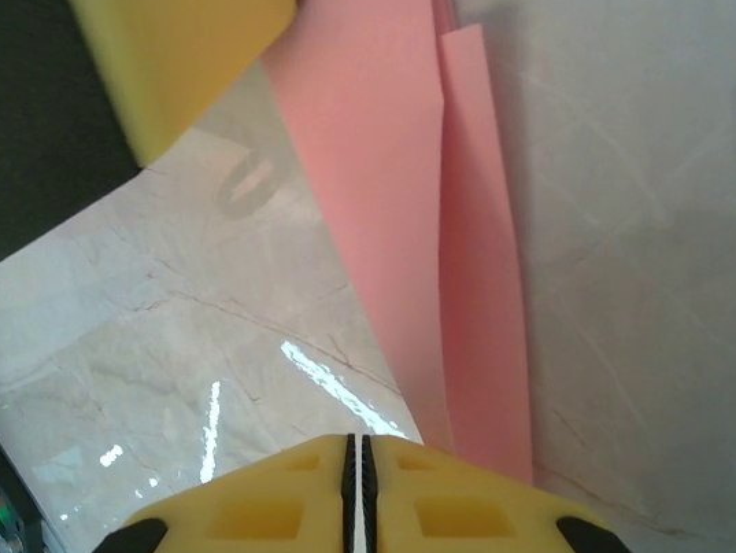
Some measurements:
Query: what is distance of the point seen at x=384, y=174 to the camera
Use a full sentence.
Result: The photo places the point seen at x=384, y=174 at a depth of 92 mm.
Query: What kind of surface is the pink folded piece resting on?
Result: A shiny, marble-patterned surface
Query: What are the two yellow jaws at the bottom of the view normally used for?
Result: Gripping and picking up objects
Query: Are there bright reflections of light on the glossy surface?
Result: Yes, several bright streaks
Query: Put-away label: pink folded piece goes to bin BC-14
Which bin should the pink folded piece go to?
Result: BC-14
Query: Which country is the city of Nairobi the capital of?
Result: Nairobi is the capital of Kenya.
